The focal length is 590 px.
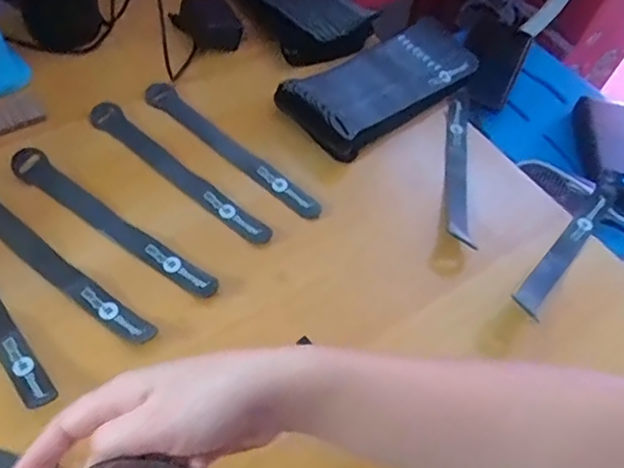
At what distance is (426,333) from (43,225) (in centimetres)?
31.4

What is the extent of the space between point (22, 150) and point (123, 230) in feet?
0.403

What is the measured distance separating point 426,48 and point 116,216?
0.382m

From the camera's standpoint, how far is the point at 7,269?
0.428 metres

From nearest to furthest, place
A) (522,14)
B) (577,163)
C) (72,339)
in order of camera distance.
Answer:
(72,339)
(577,163)
(522,14)

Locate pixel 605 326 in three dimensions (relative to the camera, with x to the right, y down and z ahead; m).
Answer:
(0.257, 0.081, 0.516)

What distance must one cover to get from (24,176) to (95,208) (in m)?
0.070

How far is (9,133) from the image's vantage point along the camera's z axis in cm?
51.0

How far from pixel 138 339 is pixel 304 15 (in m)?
0.435

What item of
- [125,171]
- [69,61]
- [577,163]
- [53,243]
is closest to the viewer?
[53,243]

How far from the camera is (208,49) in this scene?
63.0 centimetres

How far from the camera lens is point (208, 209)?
485 millimetres

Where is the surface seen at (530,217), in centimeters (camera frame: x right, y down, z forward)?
(20.7, -1.6, 55.8)

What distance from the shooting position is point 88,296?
42.0 centimetres

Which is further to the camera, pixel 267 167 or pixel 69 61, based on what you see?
pixel 69 61

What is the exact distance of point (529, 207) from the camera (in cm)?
56.2

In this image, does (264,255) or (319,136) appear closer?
(264,255)

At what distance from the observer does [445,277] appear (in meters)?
0.517

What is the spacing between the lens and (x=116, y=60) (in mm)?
596

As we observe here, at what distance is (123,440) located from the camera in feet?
0.880

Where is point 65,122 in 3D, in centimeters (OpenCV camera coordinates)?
(-22.3, -10.1, 52.6)

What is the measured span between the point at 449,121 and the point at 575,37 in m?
0.964

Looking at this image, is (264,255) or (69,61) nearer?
(264,255)
